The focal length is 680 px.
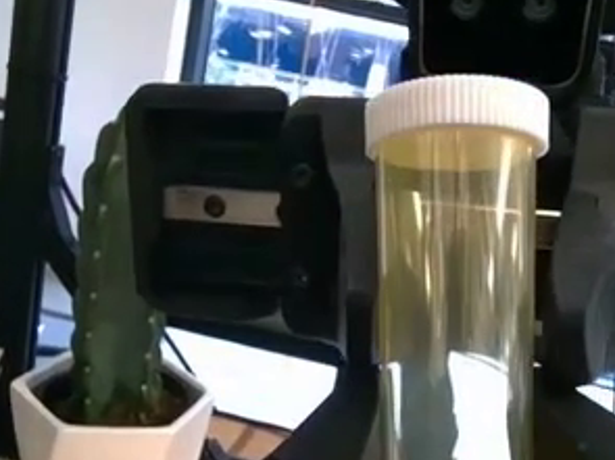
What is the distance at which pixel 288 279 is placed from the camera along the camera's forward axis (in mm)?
183

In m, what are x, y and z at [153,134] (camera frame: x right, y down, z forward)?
(-0.042, -0.026, 0.197)

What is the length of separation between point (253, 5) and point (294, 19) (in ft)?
0.746

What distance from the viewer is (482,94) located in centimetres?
9.3

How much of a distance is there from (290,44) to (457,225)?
371.2cm

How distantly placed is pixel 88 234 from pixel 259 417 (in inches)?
16.95

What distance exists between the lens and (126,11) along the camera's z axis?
3.499 meters

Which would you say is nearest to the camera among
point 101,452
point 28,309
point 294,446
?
point 294,446

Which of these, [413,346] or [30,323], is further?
[30,323]

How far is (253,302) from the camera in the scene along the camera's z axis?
199mm

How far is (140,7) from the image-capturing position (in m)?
3.492

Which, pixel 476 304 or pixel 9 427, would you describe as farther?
pixel 9 427

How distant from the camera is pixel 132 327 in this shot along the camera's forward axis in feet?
1.602

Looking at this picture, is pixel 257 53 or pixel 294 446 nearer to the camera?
pixel 294 446

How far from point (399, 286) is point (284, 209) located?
0.089 metres

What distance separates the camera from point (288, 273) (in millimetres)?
183

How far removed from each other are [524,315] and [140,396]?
46.1 cm

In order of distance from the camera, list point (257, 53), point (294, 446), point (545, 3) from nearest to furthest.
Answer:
1. point (294, 446)
2. point (545, 3)
3. point (257, 53)

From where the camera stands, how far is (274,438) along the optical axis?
2.535 feet

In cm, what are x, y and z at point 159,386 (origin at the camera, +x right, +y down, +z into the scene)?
(-11.3, 12.2, 53.2)

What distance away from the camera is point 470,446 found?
0.085 metres

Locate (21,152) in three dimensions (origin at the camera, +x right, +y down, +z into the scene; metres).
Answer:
(-0.235, -0.063, 0.600)
